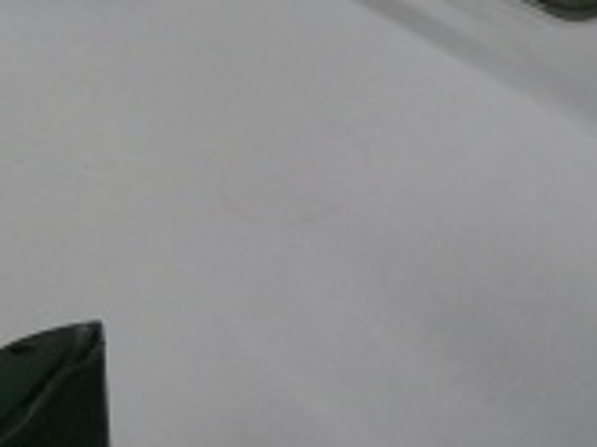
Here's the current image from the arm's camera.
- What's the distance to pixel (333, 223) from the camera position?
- 0.194 m
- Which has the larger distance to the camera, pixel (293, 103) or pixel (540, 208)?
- pixel (293, 103)
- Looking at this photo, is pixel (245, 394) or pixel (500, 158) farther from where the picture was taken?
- pixel (500, 158)
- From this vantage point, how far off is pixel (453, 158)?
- 0.201 m
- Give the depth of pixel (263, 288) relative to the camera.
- 0.183 m
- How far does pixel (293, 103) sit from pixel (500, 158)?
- 0.061 m
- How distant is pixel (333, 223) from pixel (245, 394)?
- 0.050 m
